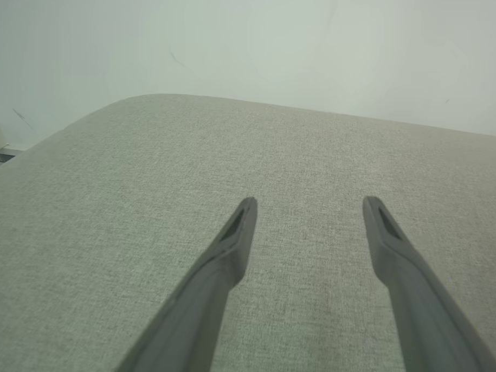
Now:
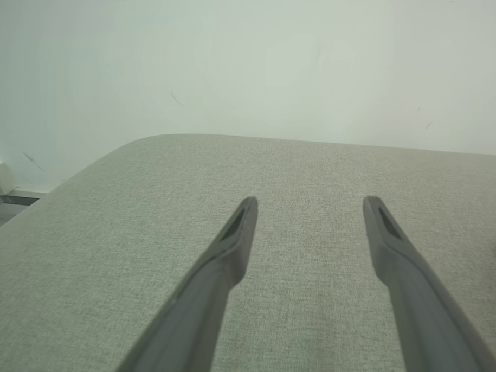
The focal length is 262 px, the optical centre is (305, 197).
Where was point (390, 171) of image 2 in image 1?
[407, 148]
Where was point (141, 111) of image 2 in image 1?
[136, 69]
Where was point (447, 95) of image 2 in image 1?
[471, 70]
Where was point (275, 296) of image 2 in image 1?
[272, 283]
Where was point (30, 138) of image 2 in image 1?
[18, 93]
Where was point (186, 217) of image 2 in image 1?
[174, 184]
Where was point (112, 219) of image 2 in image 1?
[90, 182]
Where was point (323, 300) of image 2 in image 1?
[329, 291]
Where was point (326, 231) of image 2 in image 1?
[334, 210]
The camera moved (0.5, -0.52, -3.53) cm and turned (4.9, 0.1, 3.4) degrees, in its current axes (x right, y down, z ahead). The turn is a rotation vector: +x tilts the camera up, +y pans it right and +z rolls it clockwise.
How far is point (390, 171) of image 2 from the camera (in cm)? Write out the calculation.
In image 1: (407, 148)
Lens distortion: small
Without the rotation = (407, 148) rotated by (-4.9, -0.1, -3.4) degrees = (403, 165)
Parallax in x = 403 - 390 = 13 px
Pixels from centre = 403 - 305 = 98 px
Depth = (focal length * move right - pixels from centre * move ahead) / parallax = (262 * 0.5 - 98 * (-3.53)) / 13 = (131 - (-345.94)) / 13 = 476.94 / 13 = 36.7 cm
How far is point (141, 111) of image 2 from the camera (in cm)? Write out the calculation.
In image 1: (136, 69)
Lens distortion: too large to triangulate
Depth ~ 59.9 cm
